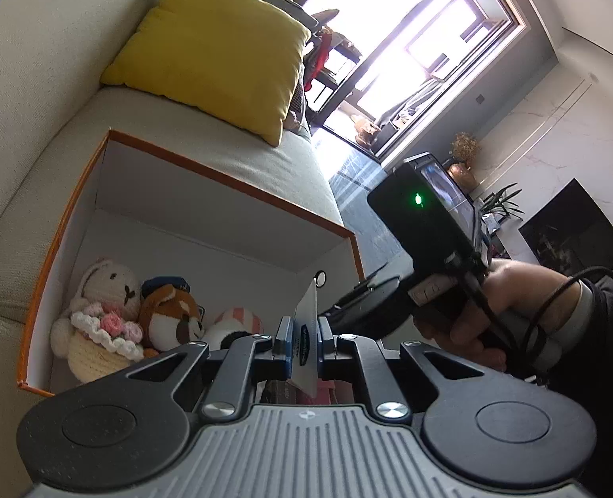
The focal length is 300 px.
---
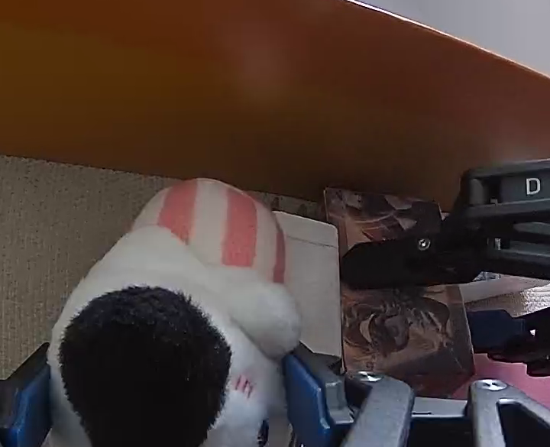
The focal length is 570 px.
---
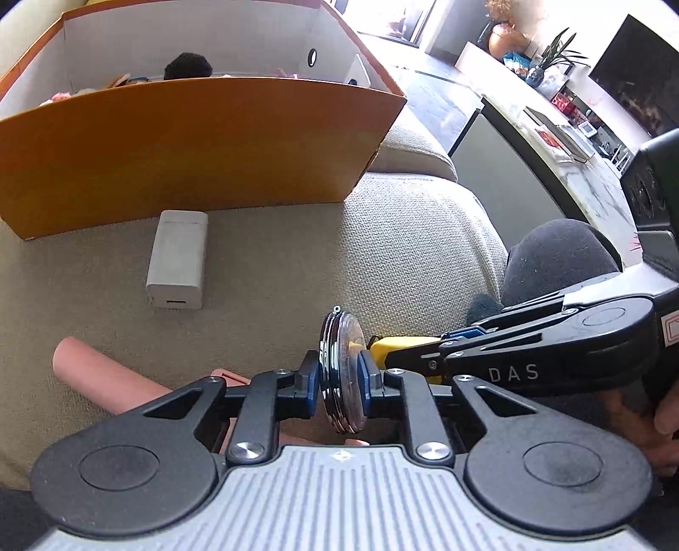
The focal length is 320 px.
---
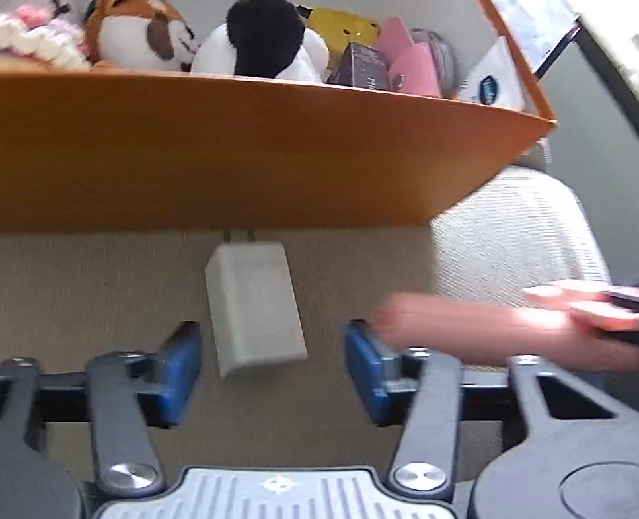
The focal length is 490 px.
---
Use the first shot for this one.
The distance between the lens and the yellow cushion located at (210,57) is 481 mm.
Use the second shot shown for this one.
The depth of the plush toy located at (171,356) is 103 mm.
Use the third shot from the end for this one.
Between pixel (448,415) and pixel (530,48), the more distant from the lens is pixel (530,48).
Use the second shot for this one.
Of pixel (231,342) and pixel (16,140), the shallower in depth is pixel (231,342).
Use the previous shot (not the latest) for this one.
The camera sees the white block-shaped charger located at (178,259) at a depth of 165 mm.
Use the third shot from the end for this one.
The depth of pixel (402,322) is 207 mm.
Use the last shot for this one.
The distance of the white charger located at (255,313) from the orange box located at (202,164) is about 67 mm.
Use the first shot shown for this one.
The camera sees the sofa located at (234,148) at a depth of 509 mm.
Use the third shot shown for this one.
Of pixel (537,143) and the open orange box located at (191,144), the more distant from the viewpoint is pixel (537,143).
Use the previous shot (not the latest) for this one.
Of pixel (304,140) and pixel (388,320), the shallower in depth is pixel (304,140).
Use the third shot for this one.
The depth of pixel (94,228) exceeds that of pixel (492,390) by 94 mm.
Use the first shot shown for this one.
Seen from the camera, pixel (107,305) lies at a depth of 174 mm.
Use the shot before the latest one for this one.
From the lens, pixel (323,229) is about 237 mm away.
